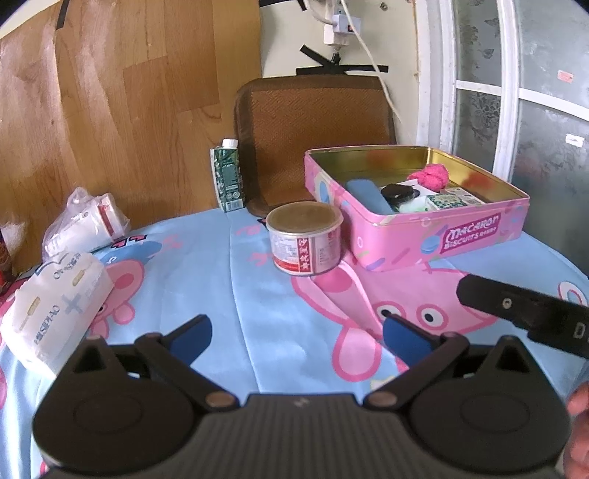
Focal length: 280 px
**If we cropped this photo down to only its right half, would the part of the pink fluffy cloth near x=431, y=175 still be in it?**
Yes.

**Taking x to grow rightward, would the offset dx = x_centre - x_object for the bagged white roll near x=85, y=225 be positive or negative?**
Positive.

